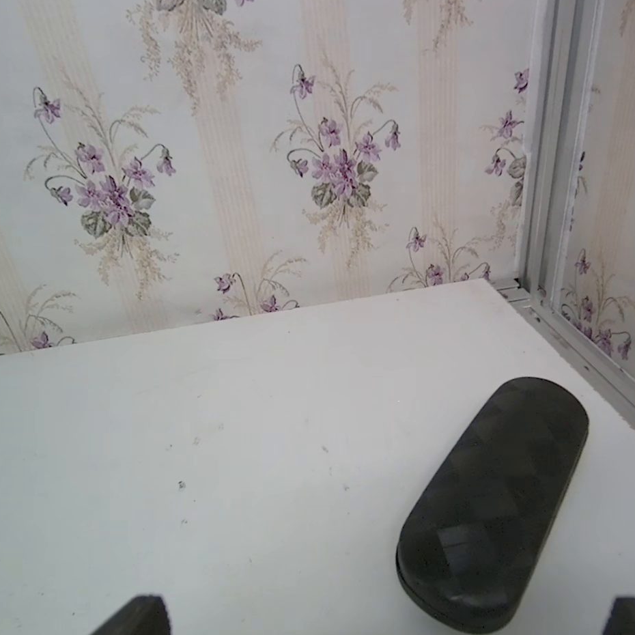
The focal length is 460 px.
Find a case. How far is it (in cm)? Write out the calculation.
Position in the image: (494, 506)
Endpoints: (434, 474), (552, 527)
Size in the image = sqrt((552 - 434)^2 + (527 - 474)^2) = 129 px
True size: about 6.3 cm
Distance from the camera = focal length * true size / size in the image = 460 * 6.3 / 129 = 22.5 cm
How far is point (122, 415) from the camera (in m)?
0.348
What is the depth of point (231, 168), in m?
0.444
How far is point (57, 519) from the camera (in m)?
0.271
